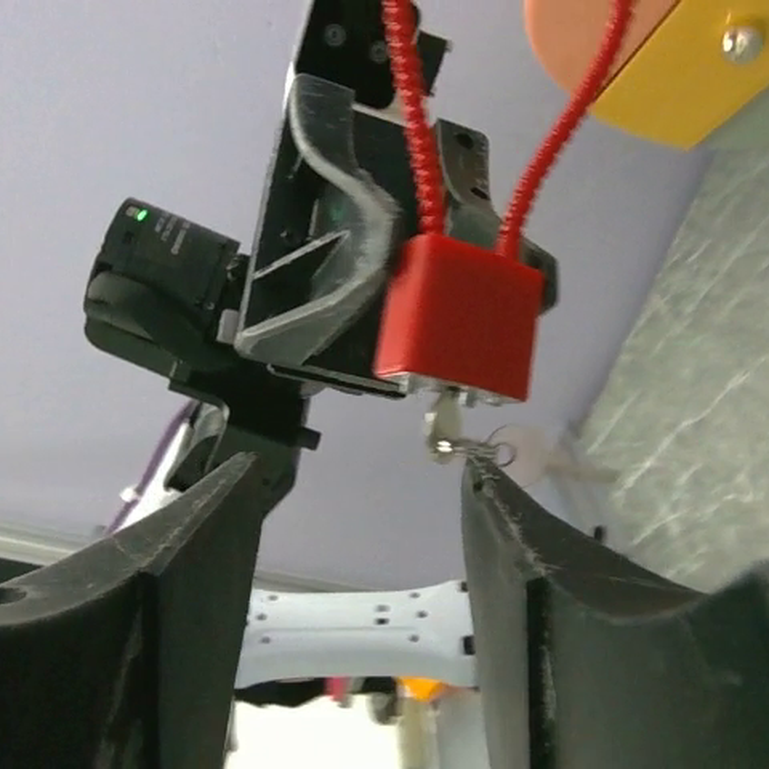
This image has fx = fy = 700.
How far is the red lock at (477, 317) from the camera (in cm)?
15.7
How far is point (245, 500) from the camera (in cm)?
13.1
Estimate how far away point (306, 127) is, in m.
0.220
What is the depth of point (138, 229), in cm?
29.3
